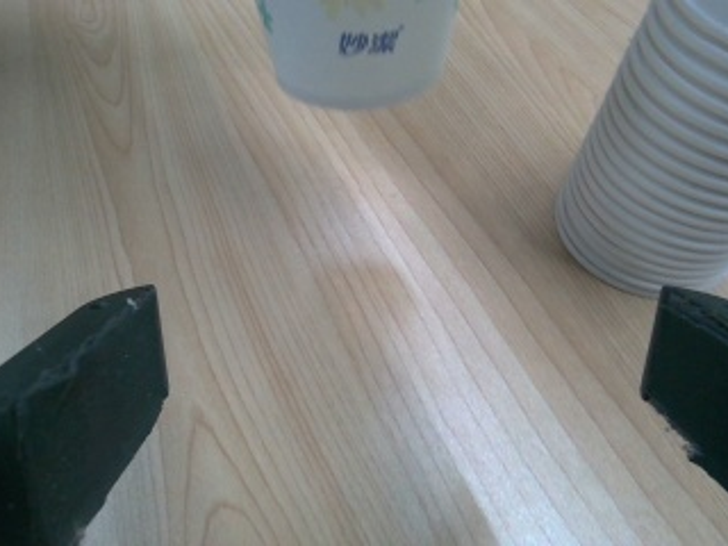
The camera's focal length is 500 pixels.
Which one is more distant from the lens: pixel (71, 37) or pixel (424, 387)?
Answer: pixel (71, 37)
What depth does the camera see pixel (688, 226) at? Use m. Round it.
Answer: approximately 0.16 metres
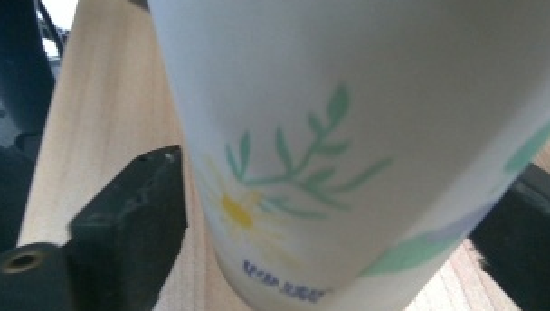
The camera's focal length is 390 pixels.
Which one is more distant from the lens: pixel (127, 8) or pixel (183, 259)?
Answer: pixel (127, 8)
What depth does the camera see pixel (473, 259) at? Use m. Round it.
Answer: approximately 0.16 metres
